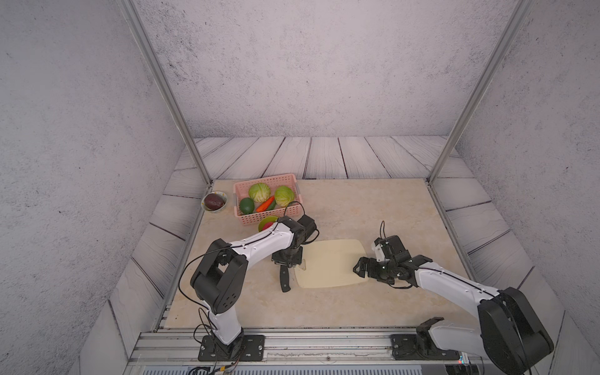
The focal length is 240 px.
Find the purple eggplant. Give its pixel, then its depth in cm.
(213, 201), 106.8 cm
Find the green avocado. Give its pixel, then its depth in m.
(246, 206), 1.070 m
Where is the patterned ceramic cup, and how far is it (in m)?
(213, 202), 1.065 m
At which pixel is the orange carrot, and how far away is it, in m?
(266, 203), 1.111 m
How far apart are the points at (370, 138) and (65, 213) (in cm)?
104.8
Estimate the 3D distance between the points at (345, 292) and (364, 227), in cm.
30.5
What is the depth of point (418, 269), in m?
0.605
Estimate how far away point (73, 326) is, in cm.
55.0
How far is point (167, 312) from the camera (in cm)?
83.3
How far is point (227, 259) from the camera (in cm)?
51.7
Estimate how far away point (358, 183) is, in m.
1.234
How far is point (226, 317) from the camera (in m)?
0.562
